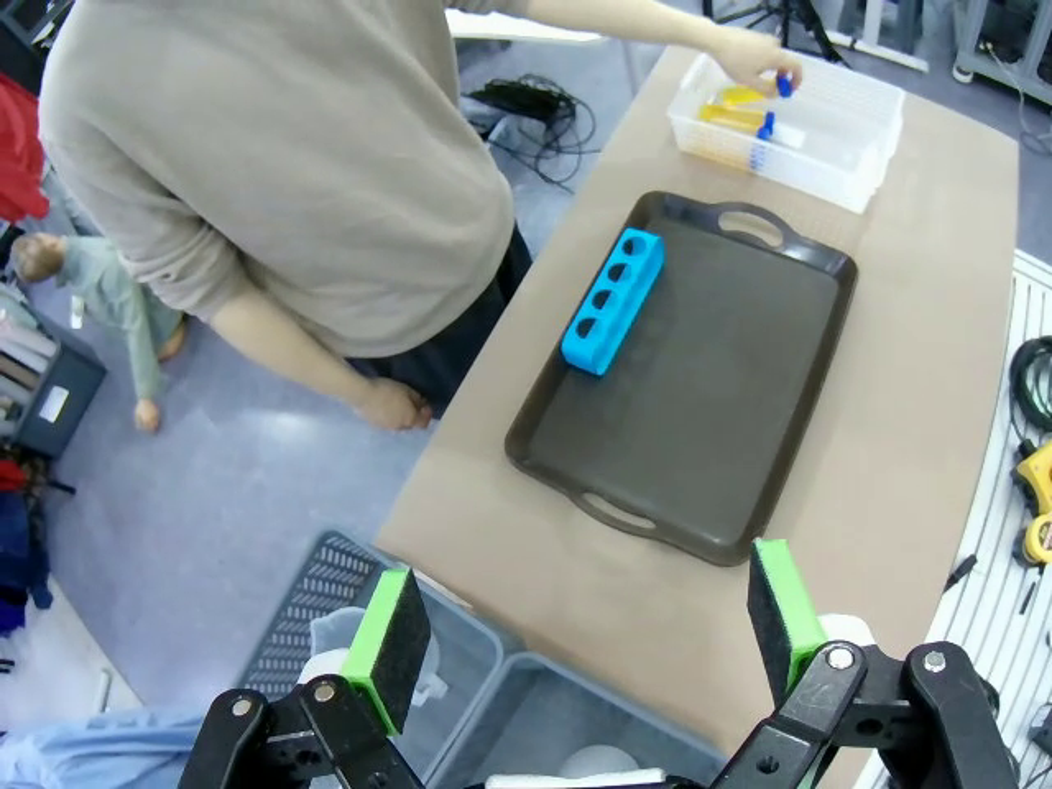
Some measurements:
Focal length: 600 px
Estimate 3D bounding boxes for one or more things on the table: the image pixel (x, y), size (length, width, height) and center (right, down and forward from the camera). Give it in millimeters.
dark brown serving tray: [694, 431], [411, 284, 17], [190, -44, 646] mm

